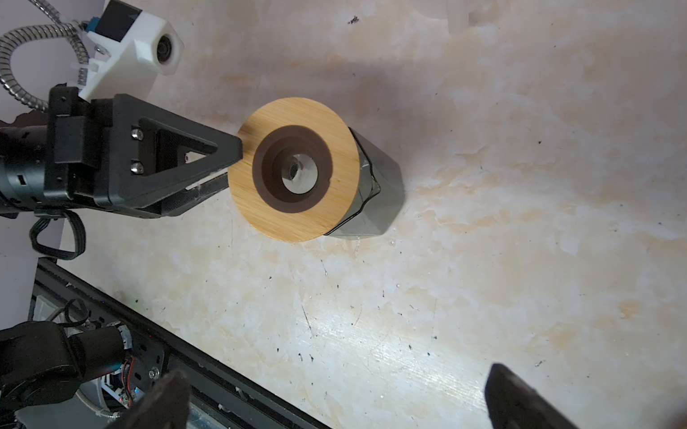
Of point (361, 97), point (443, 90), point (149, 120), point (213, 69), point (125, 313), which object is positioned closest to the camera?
point (149, 120)

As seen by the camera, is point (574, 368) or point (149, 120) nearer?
point (149, 120)

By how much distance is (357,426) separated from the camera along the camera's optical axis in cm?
30.8

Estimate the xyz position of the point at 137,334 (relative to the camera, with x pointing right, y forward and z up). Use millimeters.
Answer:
(-301, 436, -165)

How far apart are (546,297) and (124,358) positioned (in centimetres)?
53.5

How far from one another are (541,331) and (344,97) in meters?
0.279

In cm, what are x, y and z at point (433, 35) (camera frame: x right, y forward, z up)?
(8.9, 30.1, 16.7)

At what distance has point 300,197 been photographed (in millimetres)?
209

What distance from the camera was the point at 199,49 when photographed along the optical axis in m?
0.437

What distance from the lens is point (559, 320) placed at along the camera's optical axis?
0.247 metres

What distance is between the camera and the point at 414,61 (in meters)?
0.307

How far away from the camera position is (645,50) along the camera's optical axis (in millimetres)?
235

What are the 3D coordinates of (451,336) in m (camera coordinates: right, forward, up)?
(0.097, 0.278, -0.104)

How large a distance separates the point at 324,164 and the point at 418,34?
0.647 ft

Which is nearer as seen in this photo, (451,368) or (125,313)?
(451,368)

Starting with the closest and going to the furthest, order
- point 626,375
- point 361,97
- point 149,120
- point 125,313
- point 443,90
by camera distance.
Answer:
point 149,120
point 626,375
point 443,90
point 361,97
point 125,313

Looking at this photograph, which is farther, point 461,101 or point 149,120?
point 461,101

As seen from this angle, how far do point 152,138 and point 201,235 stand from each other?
0.234 meters

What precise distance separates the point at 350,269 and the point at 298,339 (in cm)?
10.0

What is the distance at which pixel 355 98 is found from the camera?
0.331 m

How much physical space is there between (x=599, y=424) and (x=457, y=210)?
182 millimetres

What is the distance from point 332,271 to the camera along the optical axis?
0.330m

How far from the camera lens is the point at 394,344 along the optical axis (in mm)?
298
